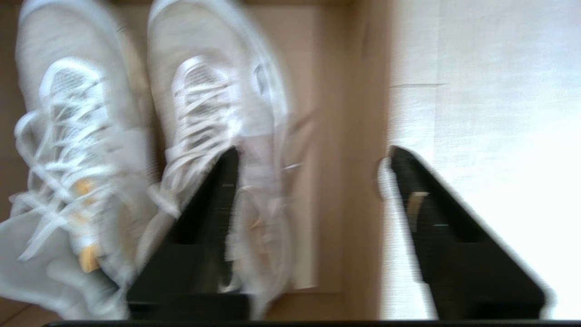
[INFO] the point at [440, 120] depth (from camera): 291 millimeters
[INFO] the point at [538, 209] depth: 306 millimeters
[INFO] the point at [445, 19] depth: 275 millimeters
